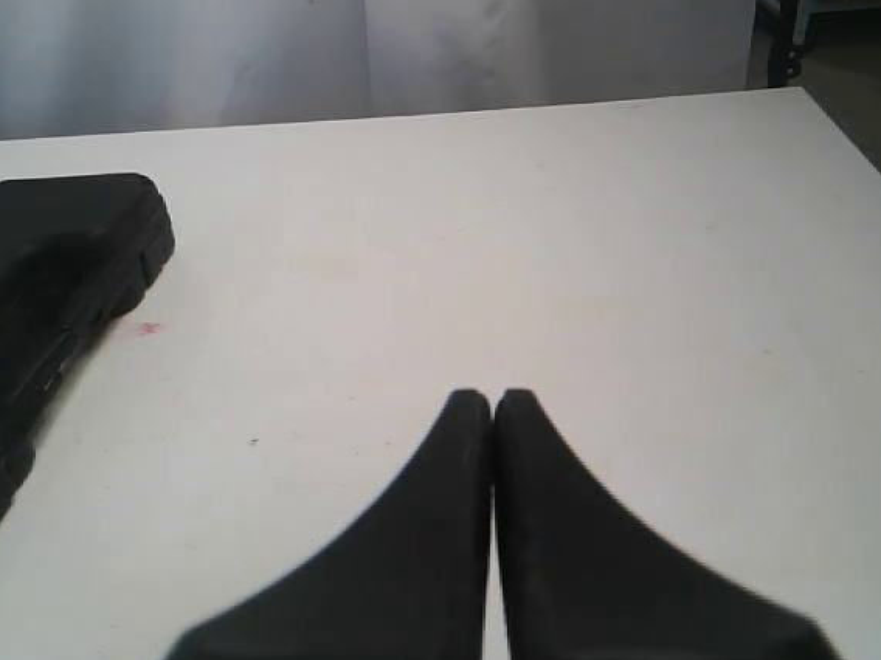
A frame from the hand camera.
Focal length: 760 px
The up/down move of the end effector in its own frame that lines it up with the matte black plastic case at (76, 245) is 2.4 inches down.
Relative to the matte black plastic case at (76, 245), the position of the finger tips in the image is lower.
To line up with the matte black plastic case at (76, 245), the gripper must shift left.
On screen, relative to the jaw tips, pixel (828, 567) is lower.
